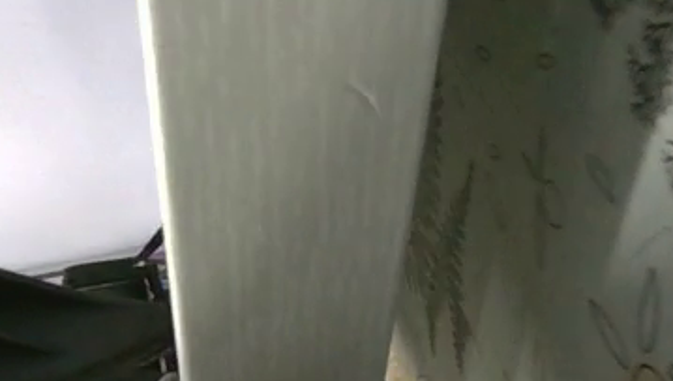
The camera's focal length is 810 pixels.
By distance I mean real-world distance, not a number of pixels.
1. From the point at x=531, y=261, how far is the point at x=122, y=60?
649 millimetres
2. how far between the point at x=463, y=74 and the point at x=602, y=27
46 millimetres
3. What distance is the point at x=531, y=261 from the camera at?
126 millimetres
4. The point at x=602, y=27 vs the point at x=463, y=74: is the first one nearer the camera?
yes
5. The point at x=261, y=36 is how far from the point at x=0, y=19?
664 millimetres
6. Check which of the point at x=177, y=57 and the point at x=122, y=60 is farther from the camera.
the point at x=122, y=60
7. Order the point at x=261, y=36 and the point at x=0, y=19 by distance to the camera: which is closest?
the point at x=261, y=36
